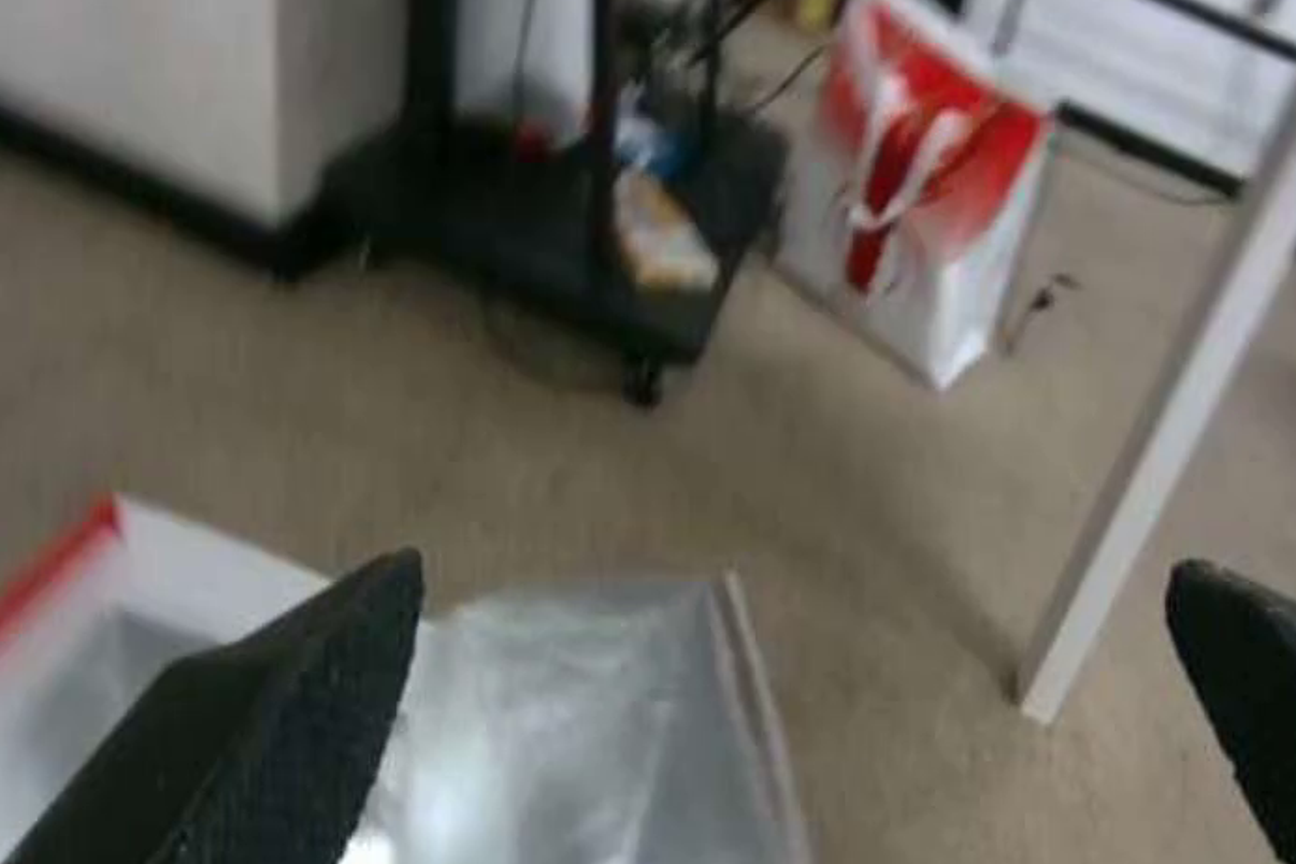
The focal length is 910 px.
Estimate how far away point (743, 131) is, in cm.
132.3
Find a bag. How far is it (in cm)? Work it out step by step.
Pixel: (913, 178)
Opposite edges: (804, 137), (1027, 219)
Span in the image = sqrt((1027 - 804)^2 + (219 - 137)^2) = 238 px
True span: about 29.0 cm
Depth = focal length * true span / span in the image = 910 * 29.0 / 238 = 110.9 cm
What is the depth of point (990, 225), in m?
1.071
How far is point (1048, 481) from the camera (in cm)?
107.7
